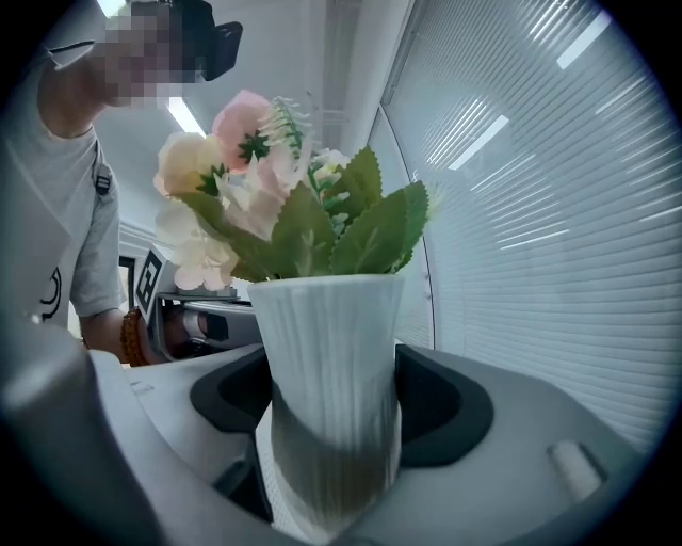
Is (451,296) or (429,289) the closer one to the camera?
(451,296)

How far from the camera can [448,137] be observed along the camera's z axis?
43.7 cm

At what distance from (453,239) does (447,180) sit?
23.2cm

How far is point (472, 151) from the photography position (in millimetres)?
362

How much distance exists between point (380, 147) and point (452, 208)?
31.89 inches

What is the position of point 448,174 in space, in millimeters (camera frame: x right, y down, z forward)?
(416, -369, 497)

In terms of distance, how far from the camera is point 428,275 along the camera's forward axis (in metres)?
0.69

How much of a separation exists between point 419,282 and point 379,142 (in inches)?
40.38

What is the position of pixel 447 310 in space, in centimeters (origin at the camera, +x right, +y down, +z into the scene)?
(45.3, 17.2, 59.7)

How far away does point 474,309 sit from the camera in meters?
0.46

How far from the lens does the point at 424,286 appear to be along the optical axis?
2.378 ft

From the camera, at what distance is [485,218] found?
0.39 meters

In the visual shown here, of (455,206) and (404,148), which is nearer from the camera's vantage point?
(455,206)

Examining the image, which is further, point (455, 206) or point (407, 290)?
point (407, 290)

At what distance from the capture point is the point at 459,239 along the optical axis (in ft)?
1.66

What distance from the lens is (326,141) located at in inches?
83.56

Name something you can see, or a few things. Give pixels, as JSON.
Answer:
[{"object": "ribbed white vase", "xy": [331, 383]}]

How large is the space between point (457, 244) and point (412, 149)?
53.8 cm
